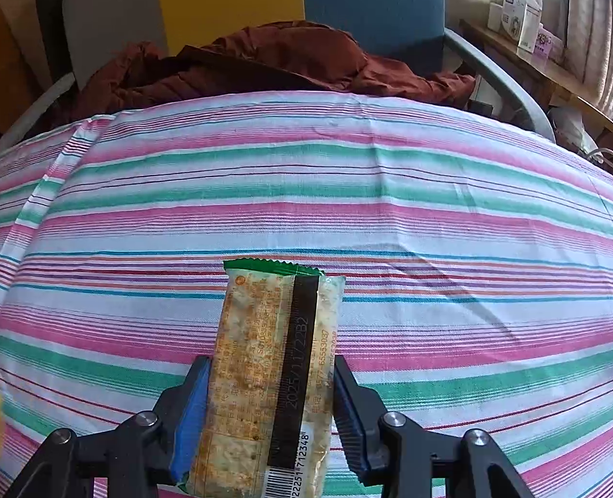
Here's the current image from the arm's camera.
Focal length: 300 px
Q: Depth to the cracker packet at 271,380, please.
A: Maybe 10.0 centimetres.
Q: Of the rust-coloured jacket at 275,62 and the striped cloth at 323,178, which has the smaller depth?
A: The striped cloth is closer to the camera.
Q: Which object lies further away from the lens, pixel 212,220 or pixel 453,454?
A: Farther: pixel 212,220
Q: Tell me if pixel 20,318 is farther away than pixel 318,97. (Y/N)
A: N
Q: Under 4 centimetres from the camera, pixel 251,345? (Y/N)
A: N
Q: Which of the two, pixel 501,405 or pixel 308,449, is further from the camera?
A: Looks like pixel 501,405.
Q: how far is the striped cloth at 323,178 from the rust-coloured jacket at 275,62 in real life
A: Somewhere around 25.4 centimetres.
